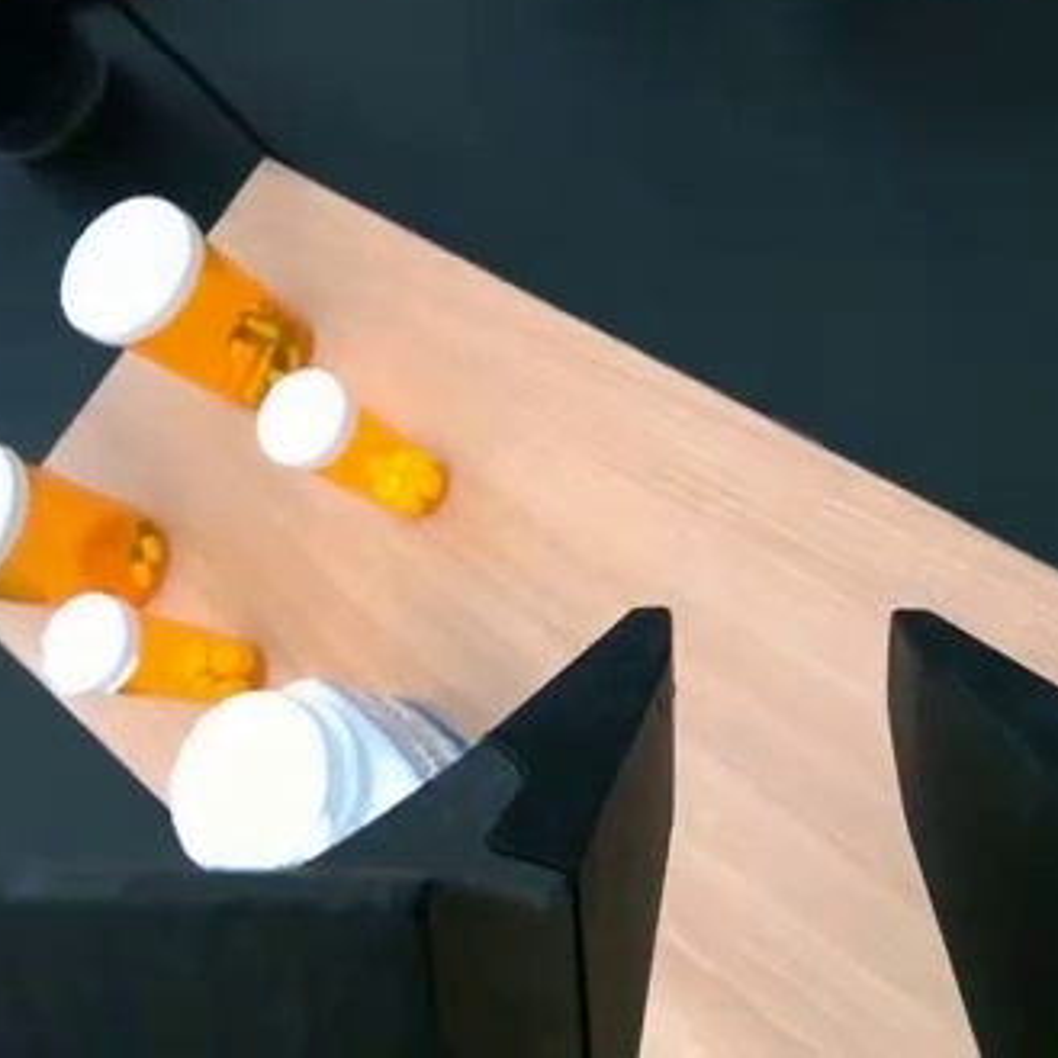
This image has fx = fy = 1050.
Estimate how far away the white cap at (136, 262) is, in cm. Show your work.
True size ≈ 4.5 cm
Endpoints: (87, 336), (173, 208)
Size in the image = √((173 - 87)² + (336 - 208)²) = 154 px
Distance = focal length × true size / size in the image = 1050 × 4.5 / 154 = 30.7 cm
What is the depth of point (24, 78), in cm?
46.7
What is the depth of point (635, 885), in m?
0.081
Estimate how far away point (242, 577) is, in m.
0.339
